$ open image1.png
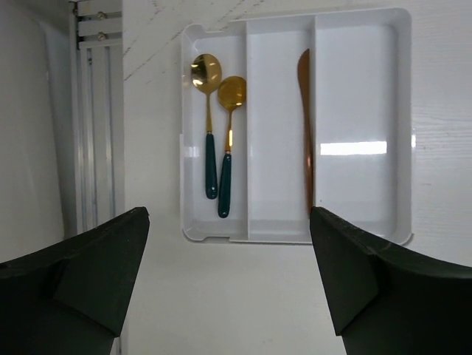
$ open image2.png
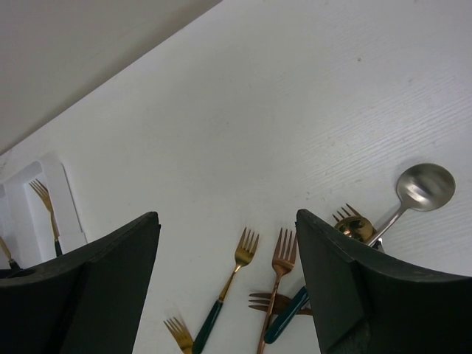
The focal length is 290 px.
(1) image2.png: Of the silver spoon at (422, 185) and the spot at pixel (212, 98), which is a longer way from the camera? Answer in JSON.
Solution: {"value": "spot at pixel (212, 98)"}
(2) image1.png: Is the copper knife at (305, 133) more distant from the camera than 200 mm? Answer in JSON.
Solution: {"value": true}
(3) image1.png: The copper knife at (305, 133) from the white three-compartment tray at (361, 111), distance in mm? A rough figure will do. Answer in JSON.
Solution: {"value_mm": 74}
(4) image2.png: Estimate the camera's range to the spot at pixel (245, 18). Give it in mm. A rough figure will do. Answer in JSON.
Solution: {"value_mm": 384}
